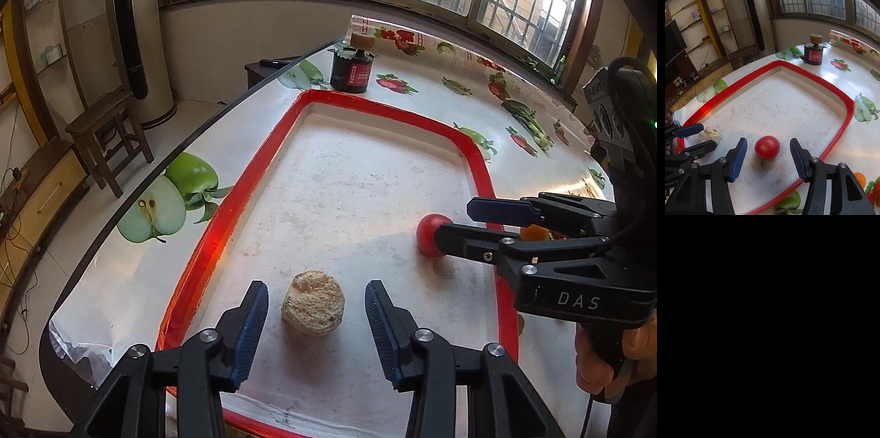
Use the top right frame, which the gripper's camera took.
- width of the red tomato at pixel x=767, y=147 in scene (cm): 3.3
- the red tomato at pixel x=767, y=147 depth value (cm): 11.9
- 3D dist the tan fruit at pixel x=710, y=134 to the red tomato at pixel x=767, y=147 (cm): 9.4
- the tan fruit at pixel x=710, y=134 depth (cm): 14.1
